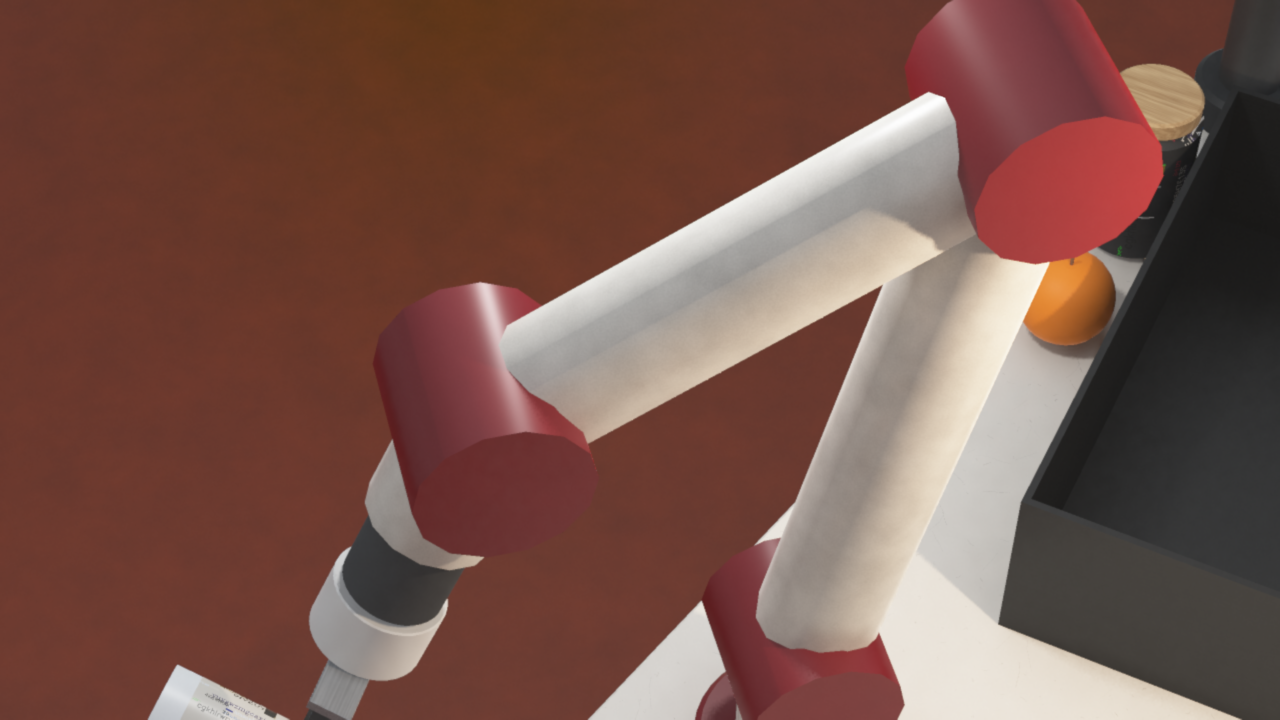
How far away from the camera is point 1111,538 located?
59.01 inches

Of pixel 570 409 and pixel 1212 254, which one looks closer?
pixel 570 409

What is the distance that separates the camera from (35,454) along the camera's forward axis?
2.568 meters

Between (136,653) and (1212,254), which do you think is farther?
(136,653)

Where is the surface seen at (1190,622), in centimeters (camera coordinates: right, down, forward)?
(31.9, 15.2, 151.8)

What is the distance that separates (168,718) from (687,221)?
4.860ft

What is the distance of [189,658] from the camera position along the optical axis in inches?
94.78

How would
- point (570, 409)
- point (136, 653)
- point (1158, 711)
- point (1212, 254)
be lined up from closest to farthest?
1. point (570, 409)
2. point (1158, 711)
3. point (1212, 254)
4. point (136, 653)

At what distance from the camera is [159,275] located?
2.731 m

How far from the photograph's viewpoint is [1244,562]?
1632 millimetres

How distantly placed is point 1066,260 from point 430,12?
1.429 metres

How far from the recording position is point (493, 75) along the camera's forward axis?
9.653 ft

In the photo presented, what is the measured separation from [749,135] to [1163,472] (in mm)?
1261

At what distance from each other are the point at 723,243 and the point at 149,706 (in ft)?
4.371

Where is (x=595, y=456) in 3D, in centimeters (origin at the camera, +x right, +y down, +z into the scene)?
(-4.4, 9.5, 257.3)

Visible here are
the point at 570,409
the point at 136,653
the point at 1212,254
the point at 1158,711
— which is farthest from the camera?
the point at 136,653

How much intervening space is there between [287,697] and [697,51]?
96.5 cm

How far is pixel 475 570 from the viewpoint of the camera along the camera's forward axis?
2.478 metres

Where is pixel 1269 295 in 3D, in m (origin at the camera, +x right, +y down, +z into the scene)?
(0.429, -0.044, 1.785)

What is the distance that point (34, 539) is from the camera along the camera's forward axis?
249.8cm

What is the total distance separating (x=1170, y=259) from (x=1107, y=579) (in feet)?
0.949

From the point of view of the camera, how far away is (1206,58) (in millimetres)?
1900

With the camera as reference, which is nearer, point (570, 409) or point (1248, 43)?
point (570, 409)
